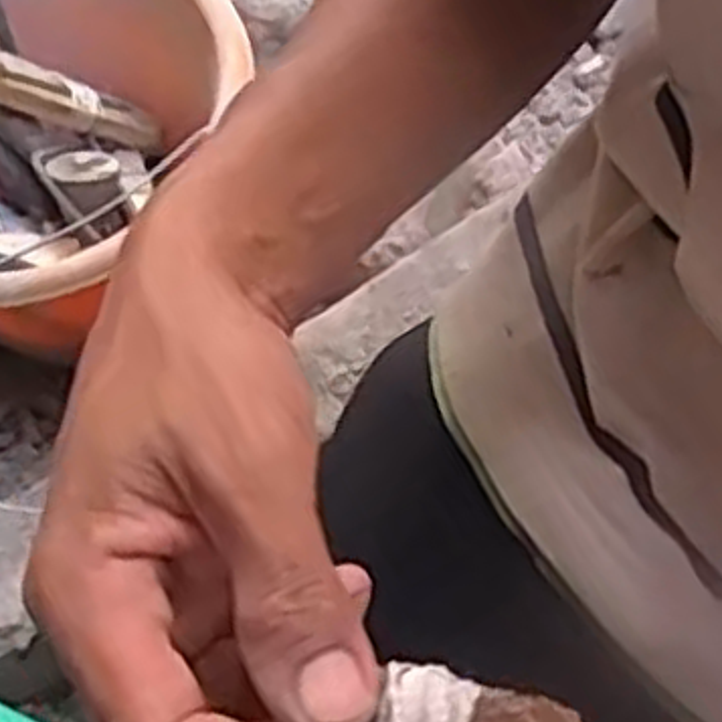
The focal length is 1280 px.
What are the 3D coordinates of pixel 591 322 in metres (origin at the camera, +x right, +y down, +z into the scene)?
(0.079, -0.013, 0.439)

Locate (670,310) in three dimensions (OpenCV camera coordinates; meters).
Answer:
(0.104, -0.017, 0.429)

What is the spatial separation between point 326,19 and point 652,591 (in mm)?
206

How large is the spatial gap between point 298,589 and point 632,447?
0.183m

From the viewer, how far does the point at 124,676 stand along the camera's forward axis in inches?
10.89

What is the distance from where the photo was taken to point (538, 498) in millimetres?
420

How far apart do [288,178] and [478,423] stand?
0.437ft

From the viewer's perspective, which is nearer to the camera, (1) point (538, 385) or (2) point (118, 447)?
(2) point (118, 447)

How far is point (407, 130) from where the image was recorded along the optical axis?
0.389m

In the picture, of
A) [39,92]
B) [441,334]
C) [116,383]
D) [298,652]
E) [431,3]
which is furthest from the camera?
[39,92]

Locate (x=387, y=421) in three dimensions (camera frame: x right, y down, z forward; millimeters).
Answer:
(11, 24, 517)

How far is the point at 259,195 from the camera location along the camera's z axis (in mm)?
347

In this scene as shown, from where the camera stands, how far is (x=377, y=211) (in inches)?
15.17

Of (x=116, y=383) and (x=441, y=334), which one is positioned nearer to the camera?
(x=116, y=383)

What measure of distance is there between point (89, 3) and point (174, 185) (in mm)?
491

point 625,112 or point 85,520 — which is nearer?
point 85,520

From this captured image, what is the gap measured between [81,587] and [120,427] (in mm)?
36

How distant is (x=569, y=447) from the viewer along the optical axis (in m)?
0.426

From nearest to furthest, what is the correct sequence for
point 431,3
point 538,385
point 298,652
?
point 298,652 < point 431,3 < point 538,385

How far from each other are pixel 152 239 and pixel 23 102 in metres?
0.469

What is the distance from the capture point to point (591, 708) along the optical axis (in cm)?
50.6

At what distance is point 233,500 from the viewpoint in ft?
0.916

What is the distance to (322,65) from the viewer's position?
0.368m
